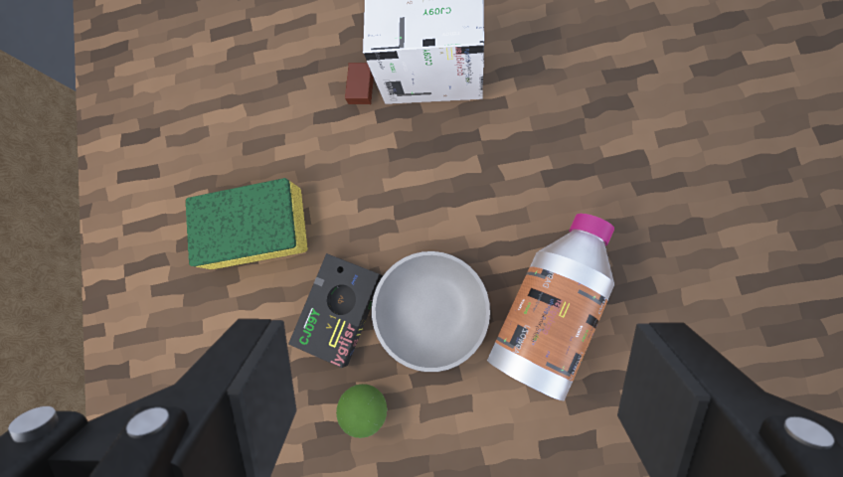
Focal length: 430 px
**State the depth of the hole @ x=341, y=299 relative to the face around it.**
10 millimeters

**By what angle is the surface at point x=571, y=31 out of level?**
0°

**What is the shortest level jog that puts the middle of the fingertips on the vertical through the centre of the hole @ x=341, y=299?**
110 millimeters

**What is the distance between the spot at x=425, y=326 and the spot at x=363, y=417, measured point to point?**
86 millimeters

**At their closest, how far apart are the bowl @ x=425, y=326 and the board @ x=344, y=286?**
7 millimeters

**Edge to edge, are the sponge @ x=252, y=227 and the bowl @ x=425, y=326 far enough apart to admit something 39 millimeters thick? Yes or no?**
yes

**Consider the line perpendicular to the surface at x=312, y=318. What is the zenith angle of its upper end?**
0°

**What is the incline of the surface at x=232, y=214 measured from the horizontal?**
0°

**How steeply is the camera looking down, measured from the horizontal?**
78°

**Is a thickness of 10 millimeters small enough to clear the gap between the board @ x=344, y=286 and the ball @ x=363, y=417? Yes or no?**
yes

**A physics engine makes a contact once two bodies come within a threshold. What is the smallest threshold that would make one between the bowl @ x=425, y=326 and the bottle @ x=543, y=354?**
9 millimeters

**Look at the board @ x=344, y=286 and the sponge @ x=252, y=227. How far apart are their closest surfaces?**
24 millimeters

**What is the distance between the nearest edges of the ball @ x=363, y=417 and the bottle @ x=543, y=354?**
88 millimeters

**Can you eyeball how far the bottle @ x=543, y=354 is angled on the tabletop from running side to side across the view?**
64°

